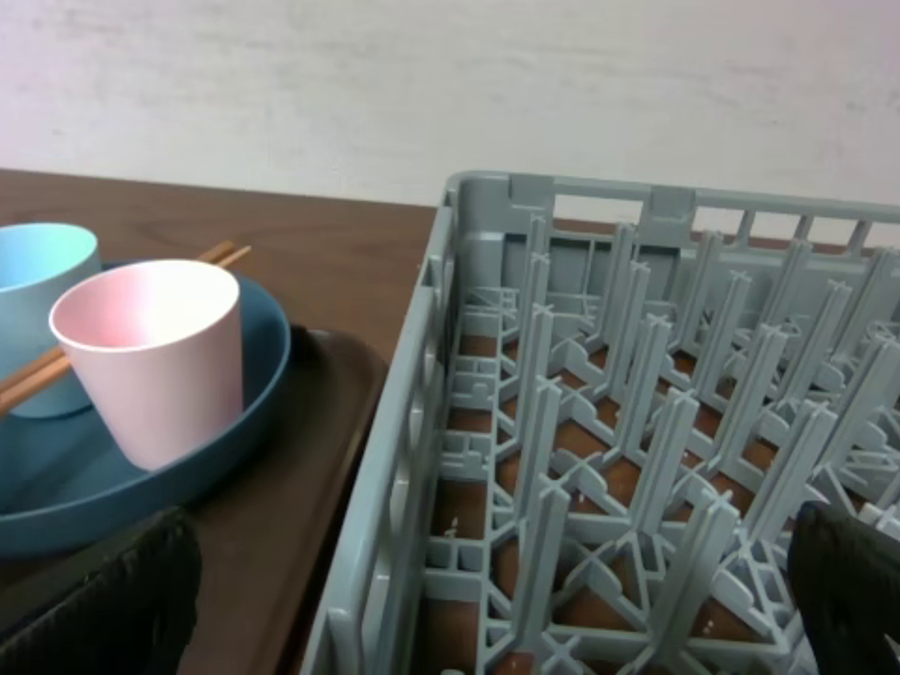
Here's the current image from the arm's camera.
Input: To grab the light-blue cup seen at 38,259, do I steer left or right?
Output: Left.
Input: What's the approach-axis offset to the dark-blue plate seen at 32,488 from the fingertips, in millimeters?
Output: 153 mm.
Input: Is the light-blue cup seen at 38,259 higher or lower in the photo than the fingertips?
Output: Higher.
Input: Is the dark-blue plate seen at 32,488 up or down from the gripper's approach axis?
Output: Down.
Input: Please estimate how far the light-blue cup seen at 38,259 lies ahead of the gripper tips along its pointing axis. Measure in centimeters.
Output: 23.4 cm.
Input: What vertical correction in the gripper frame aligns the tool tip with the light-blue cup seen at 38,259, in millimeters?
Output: Down 26 mm.
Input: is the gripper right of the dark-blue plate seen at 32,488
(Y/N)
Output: Y.
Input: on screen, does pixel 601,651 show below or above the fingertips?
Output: Below.
